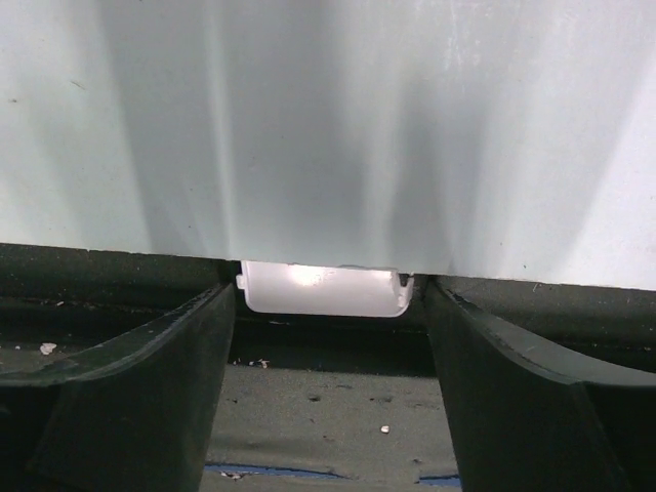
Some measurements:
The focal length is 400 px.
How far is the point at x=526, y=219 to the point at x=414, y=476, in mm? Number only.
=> 121
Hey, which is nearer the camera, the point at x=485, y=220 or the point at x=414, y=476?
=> point at x=485, y=220
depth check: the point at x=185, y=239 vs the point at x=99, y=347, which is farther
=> point at x=185, y=239
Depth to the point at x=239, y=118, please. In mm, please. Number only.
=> 104
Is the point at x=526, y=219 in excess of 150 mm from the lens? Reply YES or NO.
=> NO.
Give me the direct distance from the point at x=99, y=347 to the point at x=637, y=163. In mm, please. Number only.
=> 141
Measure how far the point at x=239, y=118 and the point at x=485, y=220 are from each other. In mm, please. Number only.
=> 74
